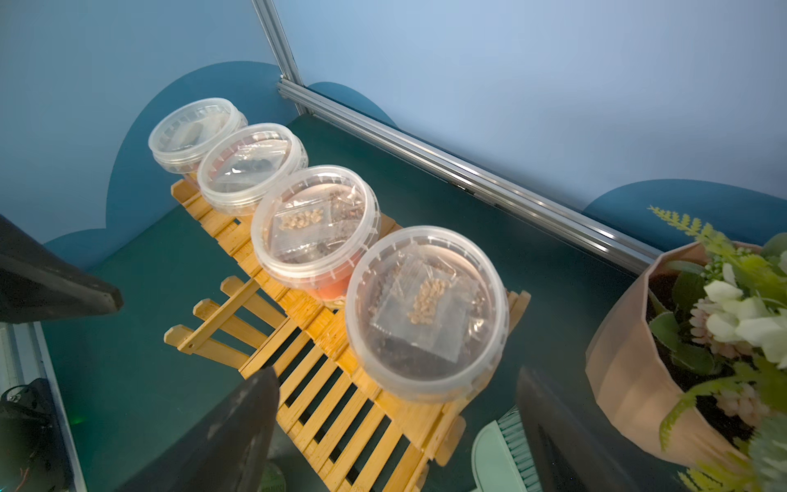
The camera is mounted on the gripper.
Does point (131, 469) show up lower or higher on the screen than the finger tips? Point (131, 469) is lower in the picture.
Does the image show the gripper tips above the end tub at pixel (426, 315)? No.
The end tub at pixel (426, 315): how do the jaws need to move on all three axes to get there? The gripper-frame move from the fingertips to the end tub at pixel (426, 315) is 1.3 cm to the right, 0.4 cm up and 2.9 cm forward.
